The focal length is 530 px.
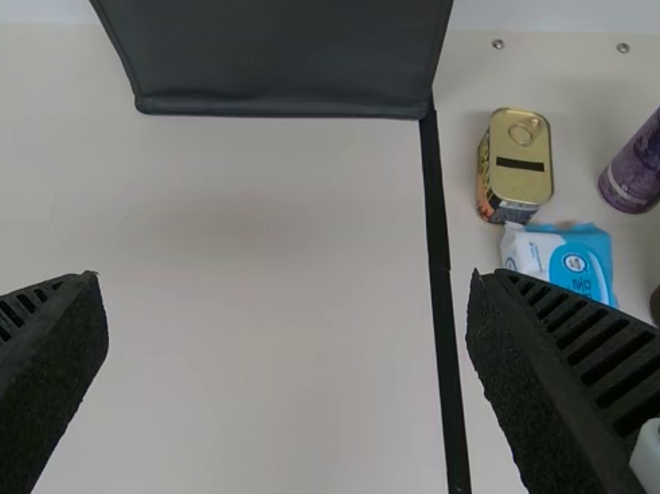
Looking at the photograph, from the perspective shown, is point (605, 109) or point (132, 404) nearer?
point (132, 404)

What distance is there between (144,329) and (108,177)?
16.1 centimetres

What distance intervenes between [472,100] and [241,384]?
1.231 ft

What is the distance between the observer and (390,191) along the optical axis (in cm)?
51.0

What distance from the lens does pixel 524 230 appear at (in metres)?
0.460

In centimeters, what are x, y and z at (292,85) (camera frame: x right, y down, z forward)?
(-3.7, -15.8, 51.6)

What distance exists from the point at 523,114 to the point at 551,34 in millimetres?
186

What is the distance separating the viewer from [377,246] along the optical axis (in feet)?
1.590

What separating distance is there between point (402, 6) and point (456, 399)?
0.325m

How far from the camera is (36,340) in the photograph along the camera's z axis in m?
0.086

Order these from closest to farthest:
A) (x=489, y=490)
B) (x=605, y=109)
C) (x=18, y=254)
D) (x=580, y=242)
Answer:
(x=489, y=490), (x=580, y=242), (x=18, y=254), (x=605, y=109)

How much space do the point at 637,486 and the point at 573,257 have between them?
1.308ft

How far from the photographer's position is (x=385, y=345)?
445 millimetres

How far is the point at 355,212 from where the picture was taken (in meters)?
0.499

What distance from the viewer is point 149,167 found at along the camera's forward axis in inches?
20.21

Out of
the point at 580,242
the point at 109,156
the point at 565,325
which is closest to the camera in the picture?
the point at 565,325

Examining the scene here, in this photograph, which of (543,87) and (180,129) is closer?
(180,129)

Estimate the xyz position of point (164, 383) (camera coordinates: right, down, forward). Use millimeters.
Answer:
(-134, 111, 425)

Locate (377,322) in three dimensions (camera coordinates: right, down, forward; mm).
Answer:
(40, 65, 453)

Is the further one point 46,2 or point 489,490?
point 46,2

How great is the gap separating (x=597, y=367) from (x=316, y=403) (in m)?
0.362

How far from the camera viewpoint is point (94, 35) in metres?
0.586

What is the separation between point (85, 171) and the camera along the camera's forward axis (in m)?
0.509
